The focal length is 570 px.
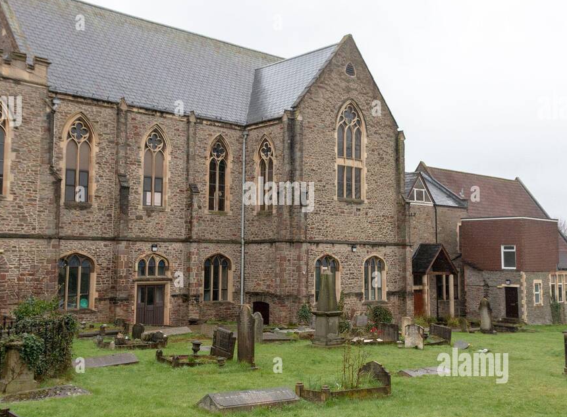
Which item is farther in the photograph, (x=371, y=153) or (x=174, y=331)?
(x=371, y=153)

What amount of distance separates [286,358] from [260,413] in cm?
694

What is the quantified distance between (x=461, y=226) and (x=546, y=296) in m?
6.65

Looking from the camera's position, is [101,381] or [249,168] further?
[249,168]

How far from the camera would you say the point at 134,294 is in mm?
24814

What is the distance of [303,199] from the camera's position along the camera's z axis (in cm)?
2708

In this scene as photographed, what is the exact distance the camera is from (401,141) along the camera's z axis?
31270 mm

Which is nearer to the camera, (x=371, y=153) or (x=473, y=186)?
(x=371, y=153)

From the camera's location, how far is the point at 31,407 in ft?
34.9

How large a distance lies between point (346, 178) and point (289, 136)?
399cm

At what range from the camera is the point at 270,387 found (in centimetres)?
1254

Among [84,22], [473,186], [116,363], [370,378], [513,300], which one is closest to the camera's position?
[370,378]

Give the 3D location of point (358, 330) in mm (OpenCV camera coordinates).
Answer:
(3194, 5187, 24308)

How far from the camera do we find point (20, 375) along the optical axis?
39.5 feet

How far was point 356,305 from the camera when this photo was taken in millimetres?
28682

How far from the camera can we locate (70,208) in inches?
924

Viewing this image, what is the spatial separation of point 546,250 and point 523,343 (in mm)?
13346

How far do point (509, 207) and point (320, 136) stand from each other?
23724mm

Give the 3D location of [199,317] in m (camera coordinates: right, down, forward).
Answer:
(-3.93, 5.14, 26.80)

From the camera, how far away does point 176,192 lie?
2668 centimetres

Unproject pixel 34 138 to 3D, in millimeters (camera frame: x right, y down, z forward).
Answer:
(-9660, -2703, 22289)

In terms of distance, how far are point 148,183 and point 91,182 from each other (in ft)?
8.68

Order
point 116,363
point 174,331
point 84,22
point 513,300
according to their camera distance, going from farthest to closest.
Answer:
point 513,300 > point 84,22 > point 174,331 > point 116,363
